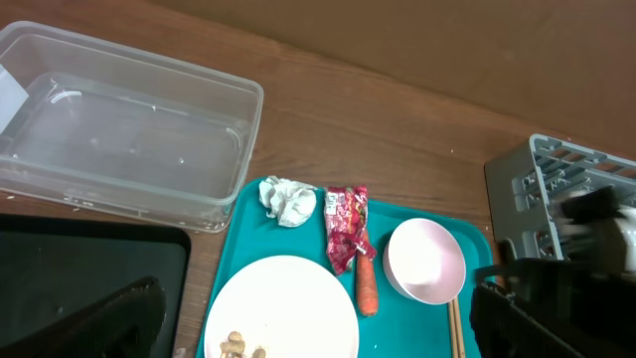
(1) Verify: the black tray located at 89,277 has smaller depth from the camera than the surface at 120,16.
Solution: Yes.
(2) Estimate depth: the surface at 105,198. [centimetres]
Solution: 40.0 centimetres.
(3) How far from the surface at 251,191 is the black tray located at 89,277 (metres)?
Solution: ~0.221 metres
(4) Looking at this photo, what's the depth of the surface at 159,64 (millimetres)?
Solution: About 426 millimetres from the camera.
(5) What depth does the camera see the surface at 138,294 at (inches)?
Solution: I'd say 3.2 inches.
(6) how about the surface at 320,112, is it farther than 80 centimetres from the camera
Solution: No.
